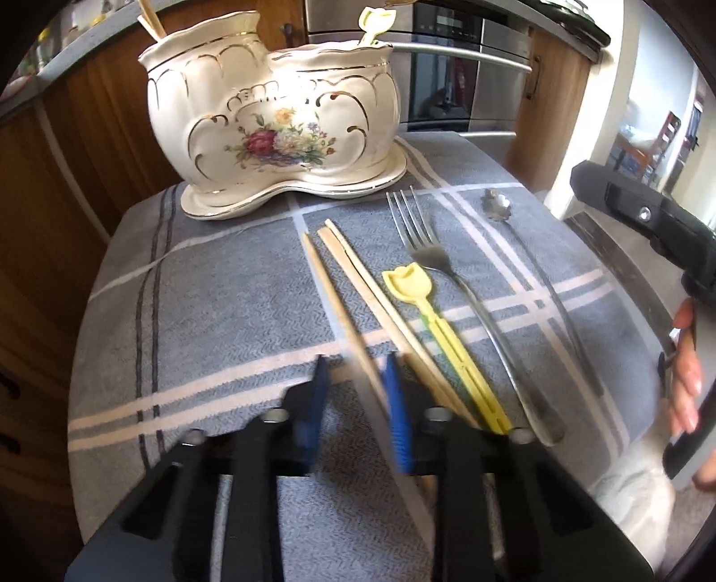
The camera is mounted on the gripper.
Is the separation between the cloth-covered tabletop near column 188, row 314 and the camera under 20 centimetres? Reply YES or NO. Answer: YES
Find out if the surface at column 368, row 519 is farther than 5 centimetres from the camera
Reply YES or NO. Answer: YES
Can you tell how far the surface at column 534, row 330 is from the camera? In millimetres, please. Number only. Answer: 136
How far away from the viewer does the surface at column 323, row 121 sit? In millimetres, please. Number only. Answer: 133
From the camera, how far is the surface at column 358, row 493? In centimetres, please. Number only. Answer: 9.5
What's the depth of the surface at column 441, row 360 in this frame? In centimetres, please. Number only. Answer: 13.0
